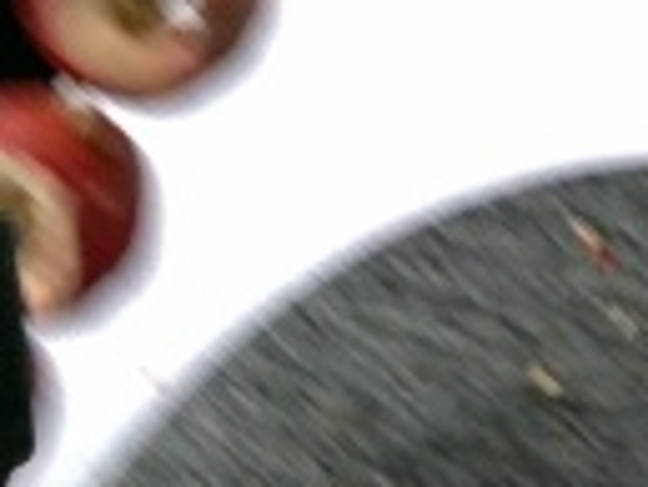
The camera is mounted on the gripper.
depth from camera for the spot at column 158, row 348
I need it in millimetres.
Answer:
347
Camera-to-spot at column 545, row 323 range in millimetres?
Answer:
245
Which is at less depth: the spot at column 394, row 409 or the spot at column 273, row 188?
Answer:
spot at column 394, row 409
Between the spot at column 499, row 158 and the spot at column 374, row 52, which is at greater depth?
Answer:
spot at column 374, row 52
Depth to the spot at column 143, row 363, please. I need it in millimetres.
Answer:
345
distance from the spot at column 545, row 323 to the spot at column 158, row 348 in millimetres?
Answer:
144
